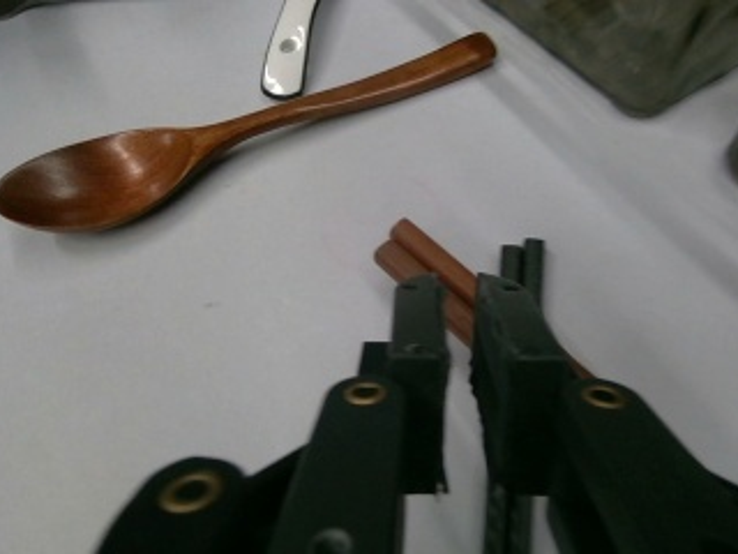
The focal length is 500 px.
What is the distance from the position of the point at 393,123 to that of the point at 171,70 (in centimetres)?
10.8

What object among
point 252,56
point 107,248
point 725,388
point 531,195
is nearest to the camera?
point 725,388

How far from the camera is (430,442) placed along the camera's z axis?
0.072 m

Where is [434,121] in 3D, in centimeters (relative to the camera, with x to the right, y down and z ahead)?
(2.4, -5.7, 18.2)

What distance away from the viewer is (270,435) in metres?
0.136

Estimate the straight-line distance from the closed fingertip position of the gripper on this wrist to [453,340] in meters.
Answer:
0.021

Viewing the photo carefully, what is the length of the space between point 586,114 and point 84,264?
0.182 meters

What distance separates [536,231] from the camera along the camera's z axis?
15.2 cm

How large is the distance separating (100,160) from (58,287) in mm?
47

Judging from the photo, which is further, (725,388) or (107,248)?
(107,248)

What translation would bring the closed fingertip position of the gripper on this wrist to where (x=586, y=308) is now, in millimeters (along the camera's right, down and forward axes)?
(44, 2, 26)

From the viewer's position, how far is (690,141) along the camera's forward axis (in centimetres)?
15.8

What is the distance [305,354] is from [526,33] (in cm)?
15.1

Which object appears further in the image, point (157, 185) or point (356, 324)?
point (157, 185)

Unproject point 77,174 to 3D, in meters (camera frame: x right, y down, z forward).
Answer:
(-0.101, -0.036, 0.182)

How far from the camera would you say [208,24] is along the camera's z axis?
9.36 inches

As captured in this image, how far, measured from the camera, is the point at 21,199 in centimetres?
17.6

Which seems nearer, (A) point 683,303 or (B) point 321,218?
(A) point 683,303

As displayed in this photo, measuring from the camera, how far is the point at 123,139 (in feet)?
0.613

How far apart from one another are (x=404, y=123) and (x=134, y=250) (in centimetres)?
10.5

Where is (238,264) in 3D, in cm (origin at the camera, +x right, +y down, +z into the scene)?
(-4.2, -0.4, 16.6)

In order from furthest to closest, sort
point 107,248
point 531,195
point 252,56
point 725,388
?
1. point 252,56
2. point 107,248
3. point 531,195
4. point 725,388

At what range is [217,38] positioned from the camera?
9.09 inches

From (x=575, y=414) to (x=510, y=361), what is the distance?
0.038ft

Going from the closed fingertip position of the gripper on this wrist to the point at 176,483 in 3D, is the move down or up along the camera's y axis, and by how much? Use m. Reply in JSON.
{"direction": "down", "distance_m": 0.017}

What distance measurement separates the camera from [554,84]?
0.592 ft

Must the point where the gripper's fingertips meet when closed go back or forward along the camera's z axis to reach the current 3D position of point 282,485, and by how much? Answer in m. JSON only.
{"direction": "back", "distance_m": 0.049}
